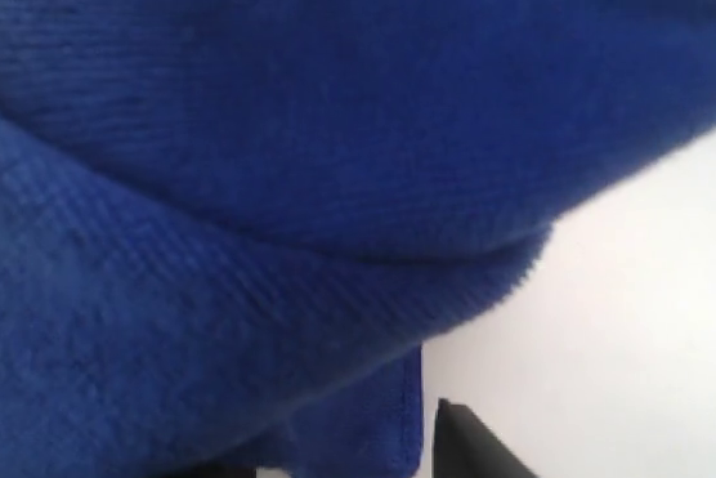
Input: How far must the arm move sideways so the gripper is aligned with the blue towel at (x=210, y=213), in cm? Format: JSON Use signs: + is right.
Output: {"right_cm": -1.6}
